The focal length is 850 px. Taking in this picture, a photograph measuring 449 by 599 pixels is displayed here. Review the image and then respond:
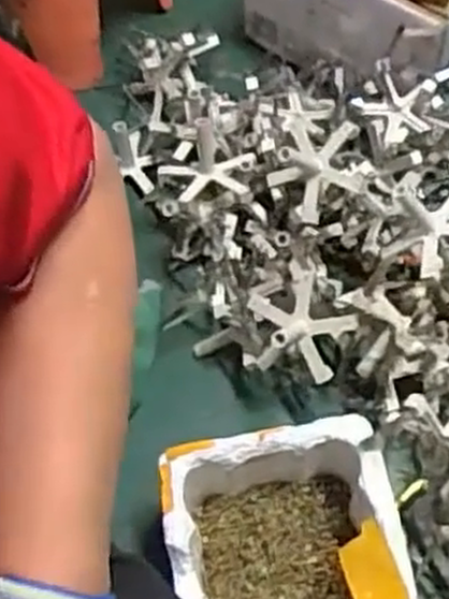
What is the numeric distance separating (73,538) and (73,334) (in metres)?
0.086

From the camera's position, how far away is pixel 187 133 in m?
1.030

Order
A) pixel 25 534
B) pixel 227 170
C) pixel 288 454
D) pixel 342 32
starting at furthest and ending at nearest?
pixel 342 32 → pixel 227 170 → pixel 288 454 → pixel 25 534

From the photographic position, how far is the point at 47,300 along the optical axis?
0.373 meters

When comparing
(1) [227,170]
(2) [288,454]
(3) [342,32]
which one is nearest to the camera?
(2) [288,454]

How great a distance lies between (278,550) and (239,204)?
37.1cm

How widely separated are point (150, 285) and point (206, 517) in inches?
11.33

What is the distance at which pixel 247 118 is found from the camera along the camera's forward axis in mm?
984

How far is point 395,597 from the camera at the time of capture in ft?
2.217

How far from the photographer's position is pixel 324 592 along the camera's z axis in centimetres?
79.3

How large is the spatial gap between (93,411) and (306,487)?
1.592ft

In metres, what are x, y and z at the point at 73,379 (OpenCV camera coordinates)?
(-0.065, 0.035, 0.374)

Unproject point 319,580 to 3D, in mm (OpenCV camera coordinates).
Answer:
(89, 263, 797)

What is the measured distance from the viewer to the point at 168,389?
3.034ft

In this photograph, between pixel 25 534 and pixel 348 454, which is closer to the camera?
pixel 25 534

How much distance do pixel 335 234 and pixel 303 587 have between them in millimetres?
380

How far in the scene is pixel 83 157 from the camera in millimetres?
356

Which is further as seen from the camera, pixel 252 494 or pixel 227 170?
pixel 227 170

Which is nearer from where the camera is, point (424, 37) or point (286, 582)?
point (286, 582)

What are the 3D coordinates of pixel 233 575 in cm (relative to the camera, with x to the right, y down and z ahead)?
(0.9, 26.0, 80.3)

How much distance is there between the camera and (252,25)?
115.8cm

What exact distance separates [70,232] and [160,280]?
617mm

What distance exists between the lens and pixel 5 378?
37.3cm
